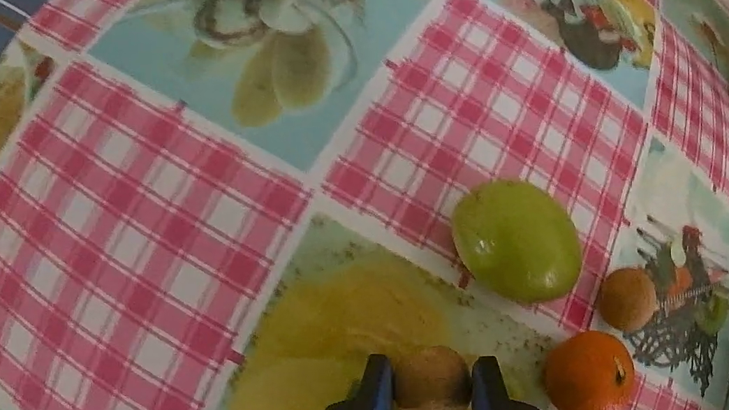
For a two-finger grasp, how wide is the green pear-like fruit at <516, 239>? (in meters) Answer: Around 0.041 meters.
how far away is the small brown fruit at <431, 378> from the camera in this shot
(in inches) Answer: Around 4.8 inches.
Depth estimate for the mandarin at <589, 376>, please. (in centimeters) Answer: Around 14.0 centimeters.
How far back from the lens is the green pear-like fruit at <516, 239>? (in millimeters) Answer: Around 132 millimeters.
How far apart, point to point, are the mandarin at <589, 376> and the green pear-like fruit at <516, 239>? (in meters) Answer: Around 0.057 meters.
